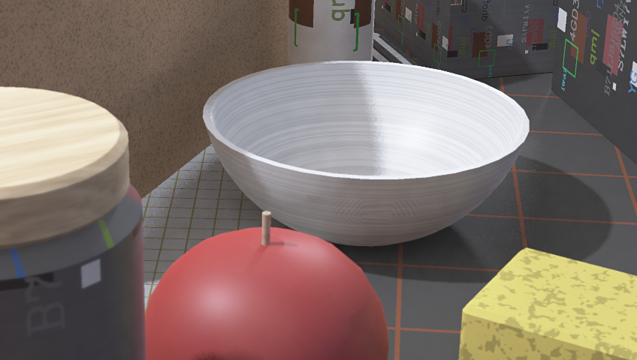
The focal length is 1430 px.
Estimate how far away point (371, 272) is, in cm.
56.8
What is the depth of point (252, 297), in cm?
40.7
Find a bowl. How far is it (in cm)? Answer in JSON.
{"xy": [364, 140], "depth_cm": 65.0}
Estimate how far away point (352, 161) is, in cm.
64.5
